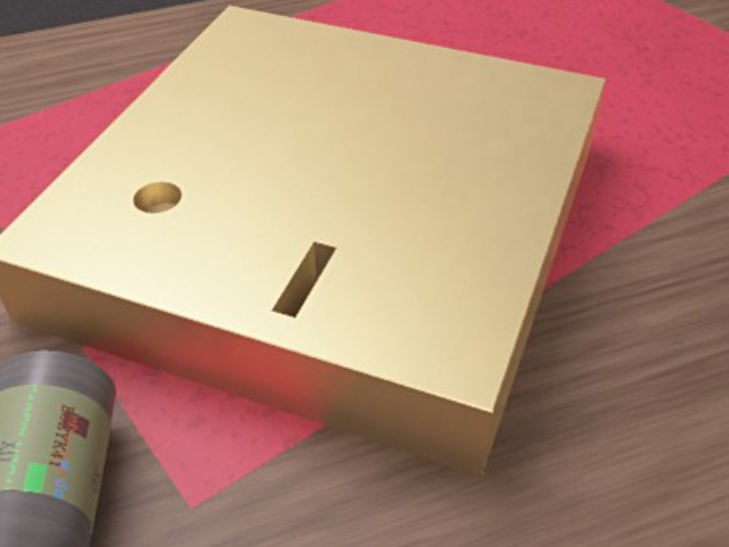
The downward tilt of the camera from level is 46°.
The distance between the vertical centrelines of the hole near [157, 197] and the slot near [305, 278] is 82 millimetres.
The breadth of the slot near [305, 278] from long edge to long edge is 10 millimetres.
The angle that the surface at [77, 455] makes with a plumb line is 36°.
